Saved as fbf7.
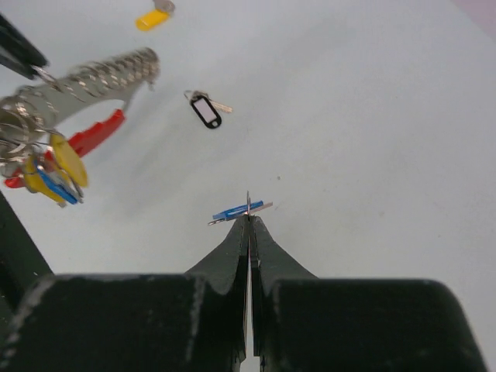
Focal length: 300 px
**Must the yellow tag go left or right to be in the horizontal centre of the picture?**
Right.

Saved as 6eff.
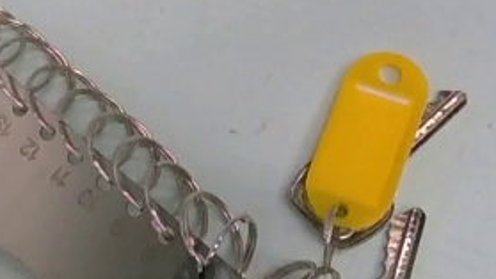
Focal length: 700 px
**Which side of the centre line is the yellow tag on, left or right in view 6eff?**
Right.

